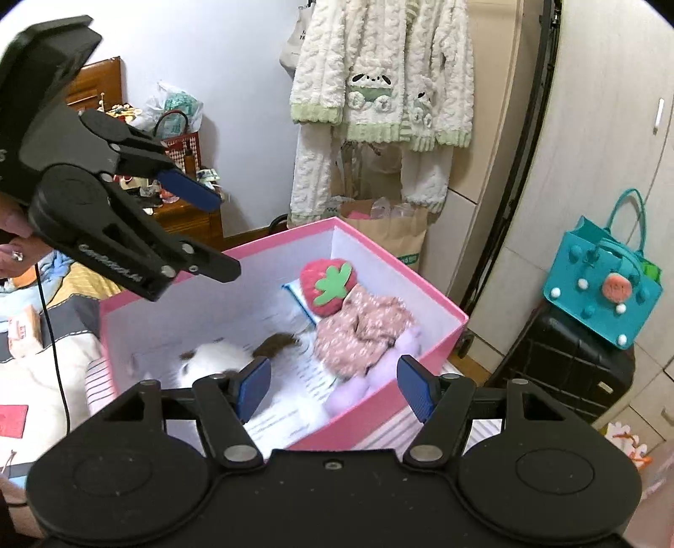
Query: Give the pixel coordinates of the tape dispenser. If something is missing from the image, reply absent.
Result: absent
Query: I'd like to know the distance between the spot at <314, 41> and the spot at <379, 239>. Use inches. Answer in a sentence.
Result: That's roughly 26.0 inches.
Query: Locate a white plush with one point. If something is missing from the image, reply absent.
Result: <210, 362>
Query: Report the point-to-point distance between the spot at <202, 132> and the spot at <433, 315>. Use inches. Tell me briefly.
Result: Around 48.8 inches.
